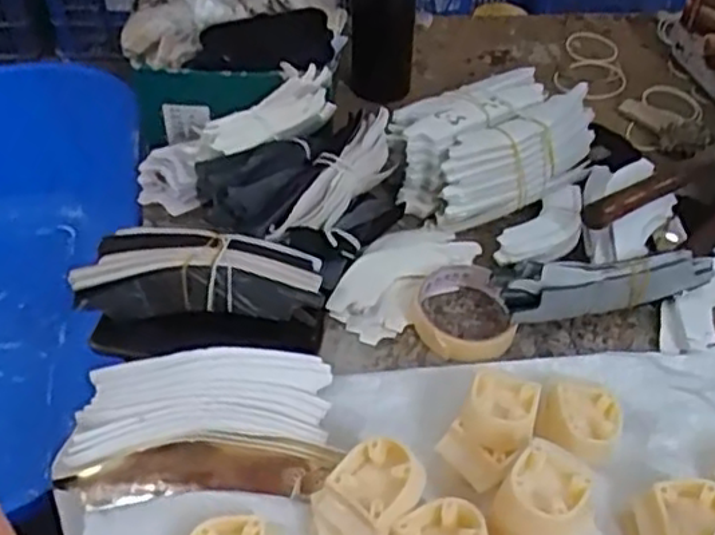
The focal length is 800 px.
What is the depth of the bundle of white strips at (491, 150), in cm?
75.8
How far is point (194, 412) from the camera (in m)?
0.52
